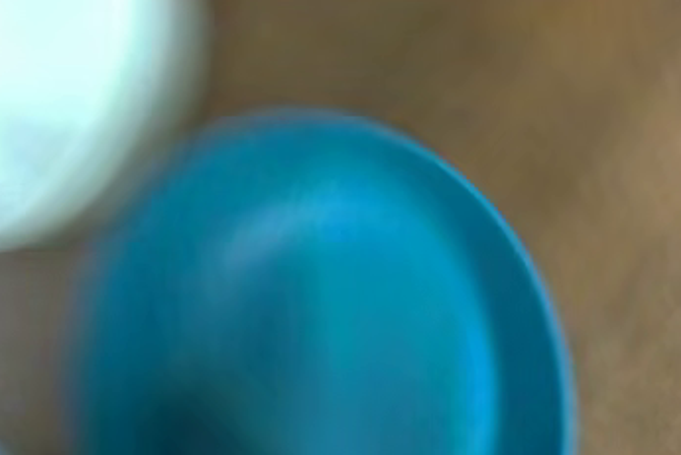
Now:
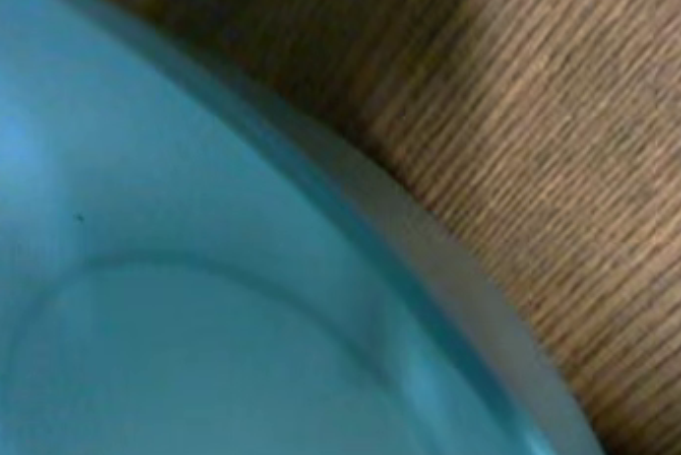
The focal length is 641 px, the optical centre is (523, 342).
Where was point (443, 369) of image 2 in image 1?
[474, 289]
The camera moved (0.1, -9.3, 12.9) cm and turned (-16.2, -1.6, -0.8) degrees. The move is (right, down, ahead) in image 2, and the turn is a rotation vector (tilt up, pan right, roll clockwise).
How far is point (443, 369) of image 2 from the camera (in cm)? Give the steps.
In image 1: (474, 289)
Lens distortion: small
Without the rotation = (474, 289) rotated by (16.2, 1.6, 0.8) degrees = (492, 97)
Shift in y = 97 − 369 = -272 px
Pixels from centre = 97 − 342 = -245 px
Depth = (focal length × move down − pixels from centre × move ahead) ÷ shift = (641 × (-9.3) − (-245) × 12.9) ÷ (-272) = (-5961.3 − (-3160.5)) ÷ (-272) = -2800.8 ÷ (-272) = 10.3 cm
